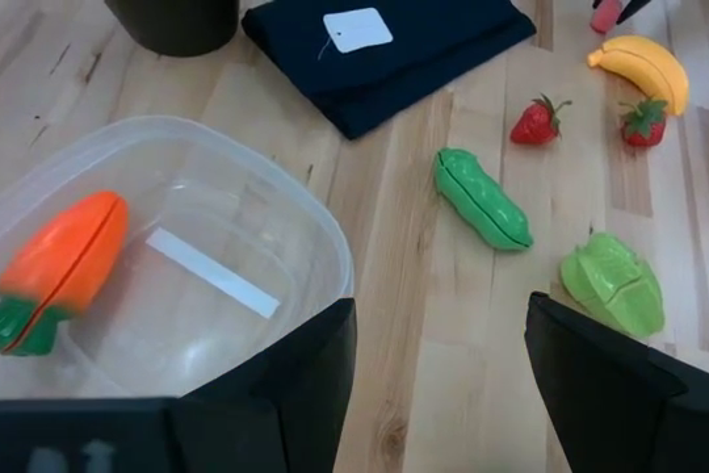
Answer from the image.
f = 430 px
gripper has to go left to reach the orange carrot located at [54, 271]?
Yes
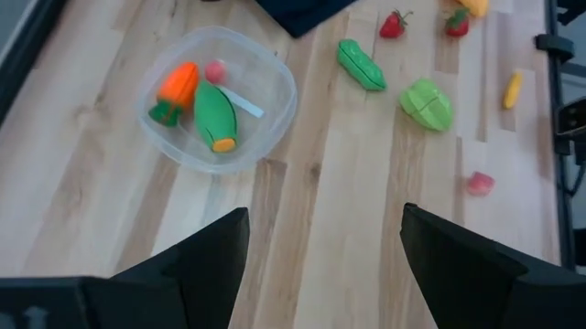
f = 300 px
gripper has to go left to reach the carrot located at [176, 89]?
Yes
